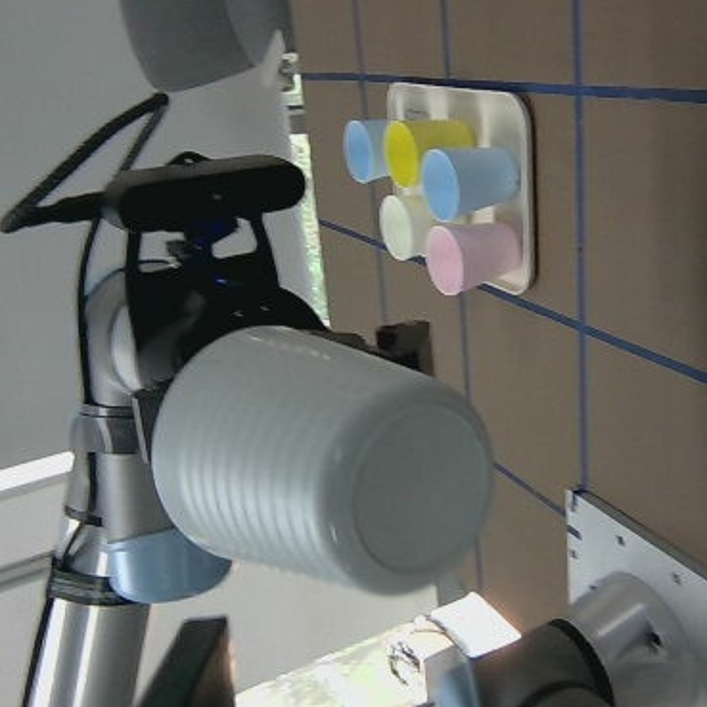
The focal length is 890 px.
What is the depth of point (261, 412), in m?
0.285
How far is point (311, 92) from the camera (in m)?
1.402
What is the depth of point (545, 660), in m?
0.812
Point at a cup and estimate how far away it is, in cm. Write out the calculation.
Position in the image: (464, 253)
Edges: (428, 260), (522, 256)
Size in the image = √((522 − 428)² + (260 − 256)²) = 94 px
Real size ≈ 10.2 cm
Depth = focal length × real size / size in the image = 890 × 10.2 / 94 = 96.6 cm
